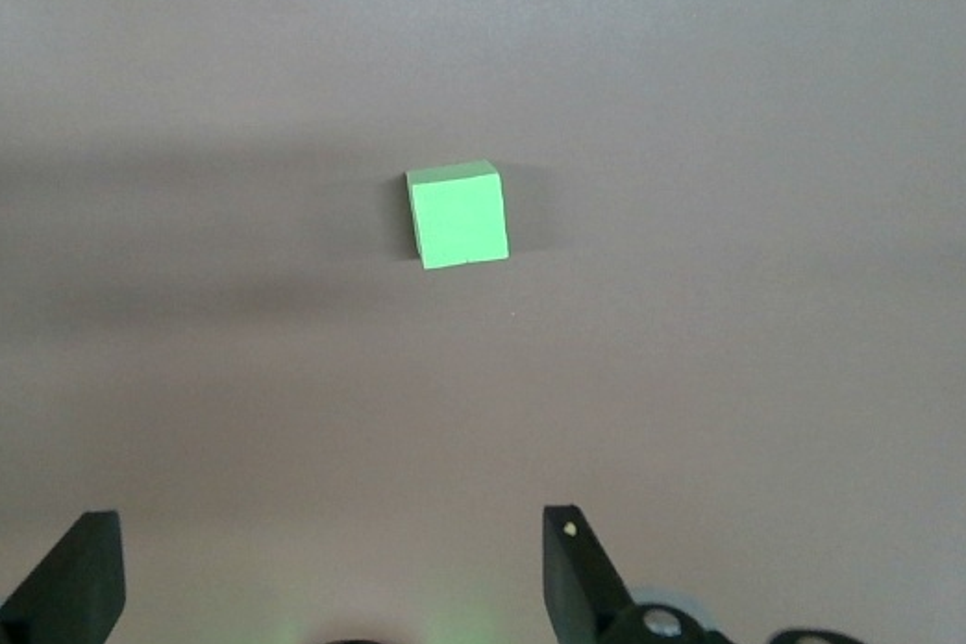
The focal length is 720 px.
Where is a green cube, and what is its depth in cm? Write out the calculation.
Pixel: (458, 206)
Opposite edges: (412, 220), (502, 208)
Size in the image = √((502 − 412)² + (220 − 208)²) = 91 px
Physical size ≈ 6.1 cm
Depth = focal length × physical size ÷ size in the image = 720 × 6.1 ÷ 91 = 48.3 cm
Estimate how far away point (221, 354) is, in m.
0.58
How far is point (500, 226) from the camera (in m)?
0.49
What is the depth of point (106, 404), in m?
0.59
